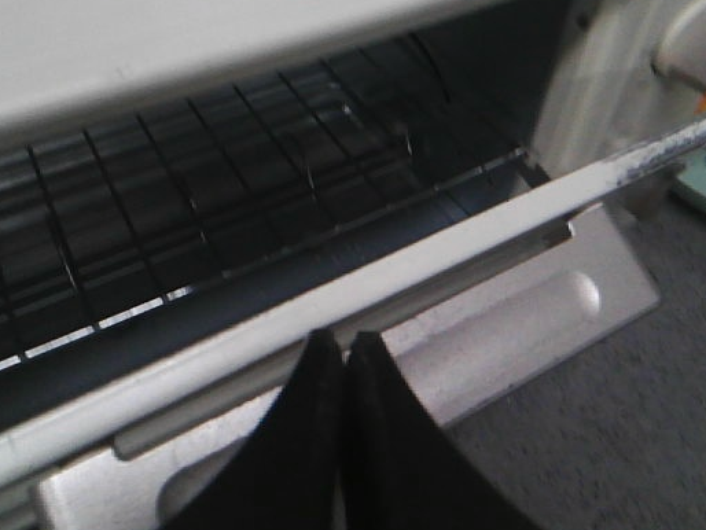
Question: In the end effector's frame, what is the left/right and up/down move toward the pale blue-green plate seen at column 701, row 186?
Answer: 20.1 cm right, 5.6 cm down

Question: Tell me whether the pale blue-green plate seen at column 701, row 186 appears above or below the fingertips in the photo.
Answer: above

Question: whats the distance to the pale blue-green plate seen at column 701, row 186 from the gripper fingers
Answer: 32.8 cm

